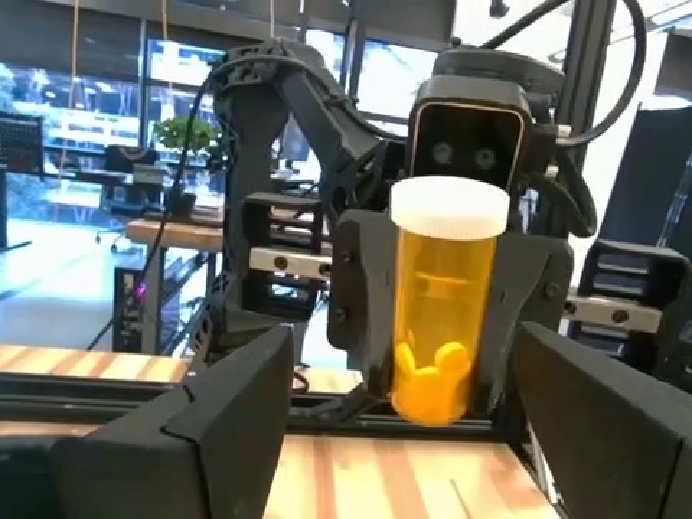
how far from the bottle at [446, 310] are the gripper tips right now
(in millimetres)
13 mm
